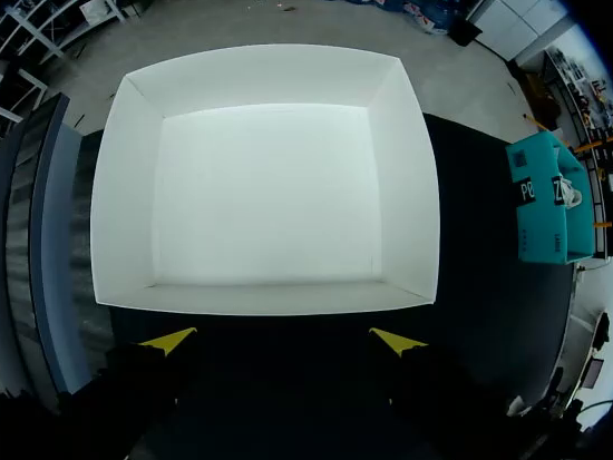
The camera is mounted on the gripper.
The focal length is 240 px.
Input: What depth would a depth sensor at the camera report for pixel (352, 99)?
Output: roughly 35.1 cm
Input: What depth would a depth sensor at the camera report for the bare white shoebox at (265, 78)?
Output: roughly 28.8 cm
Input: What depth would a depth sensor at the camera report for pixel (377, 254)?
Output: roughly 35.8 cm
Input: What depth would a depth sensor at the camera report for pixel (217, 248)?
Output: roughly 33.4 cm
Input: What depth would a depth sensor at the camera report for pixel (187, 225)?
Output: roughly 33.0 cm
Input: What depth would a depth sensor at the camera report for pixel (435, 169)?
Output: roughly 22.5 cm
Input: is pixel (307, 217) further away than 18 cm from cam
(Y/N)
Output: Y
